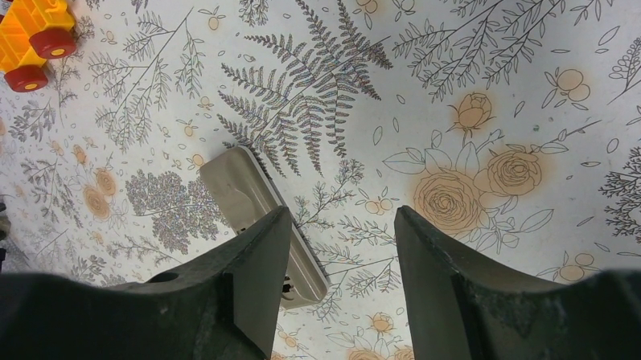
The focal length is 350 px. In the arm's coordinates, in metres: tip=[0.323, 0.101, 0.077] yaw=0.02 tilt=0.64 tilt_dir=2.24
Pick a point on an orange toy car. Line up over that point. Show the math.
Orange toy car: pixel (36, 22)
Where the gripper would land: (393, 159)
Offset right in the picture ≈ -0.281 m
Offset up in the picture ≈ 0.082 m
Picture right, in the arm's axes = (cos(yaw), sin(yaw)) = (cos(0.02), sin(0.02)) = (1.000, 0.020)
Picture up, in the arm's axes = (-sin(yaw), cos(yaw)) = (-0.020, 1.000)
Move = offset right · picture right + offset up · picture up = -0.281 · (1.000, 0.020) + 0.082 · (-0.020, 1.000) = (-0.283, 0.076) m
Goal = tip + move = (0.323, 0.101) + (-0.283, 0.076) = (0.040, 0.177) m
Distance to move = √((-0.283)² + 0.076²) = 0.293 m
Lined up to begin with (within 0.02 m)? 0.293 ≥ 0.02, so no
